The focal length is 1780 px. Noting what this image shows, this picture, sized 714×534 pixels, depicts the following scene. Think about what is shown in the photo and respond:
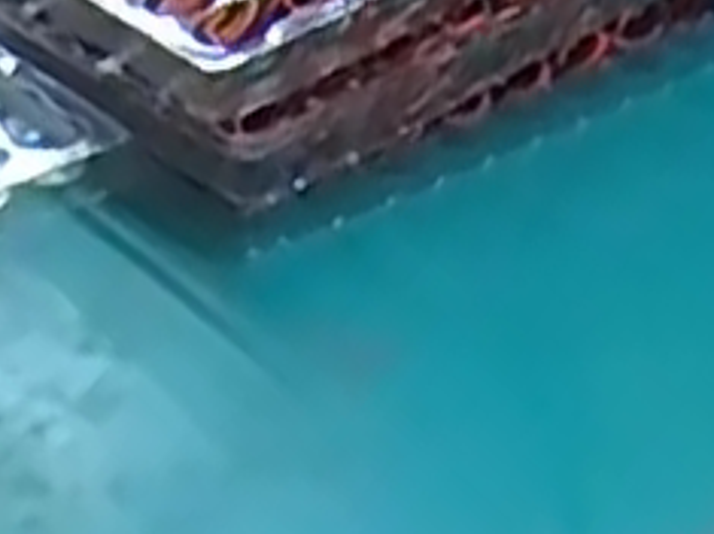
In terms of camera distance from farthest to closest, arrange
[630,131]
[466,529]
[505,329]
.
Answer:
[630,131] → [505,329] → [466,529]

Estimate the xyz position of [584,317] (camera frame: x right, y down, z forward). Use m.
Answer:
(0.081, 0.018, 0.632)

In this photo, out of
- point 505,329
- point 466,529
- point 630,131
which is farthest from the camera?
point 630,131

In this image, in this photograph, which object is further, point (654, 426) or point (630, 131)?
point (630, 131)

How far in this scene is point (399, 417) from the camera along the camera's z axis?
594 millimetres

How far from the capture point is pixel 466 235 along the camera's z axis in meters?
0.68

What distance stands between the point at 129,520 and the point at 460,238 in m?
0.19

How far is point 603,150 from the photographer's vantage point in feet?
2.37

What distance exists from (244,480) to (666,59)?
12.15 inches

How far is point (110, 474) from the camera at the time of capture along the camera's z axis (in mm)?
563

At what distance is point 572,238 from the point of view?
26.41 inches

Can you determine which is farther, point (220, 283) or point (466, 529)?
point (220, 283)

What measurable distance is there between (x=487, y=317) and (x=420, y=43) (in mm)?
120

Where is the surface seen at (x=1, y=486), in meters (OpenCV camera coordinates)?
(-0.110, 0.068, 0.559)

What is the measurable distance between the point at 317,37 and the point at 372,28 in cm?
2.3

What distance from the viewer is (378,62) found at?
2.233 ft

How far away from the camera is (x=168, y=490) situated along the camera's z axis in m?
0.56

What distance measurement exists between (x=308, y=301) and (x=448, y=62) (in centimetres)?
12.1

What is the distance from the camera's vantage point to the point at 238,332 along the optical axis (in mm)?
644

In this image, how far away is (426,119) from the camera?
0.71m

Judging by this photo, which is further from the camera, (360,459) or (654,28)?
(654,28)

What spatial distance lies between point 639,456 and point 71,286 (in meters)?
0.22

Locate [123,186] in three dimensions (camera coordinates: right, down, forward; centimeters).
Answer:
(-8.9, -3.1, 67.8)
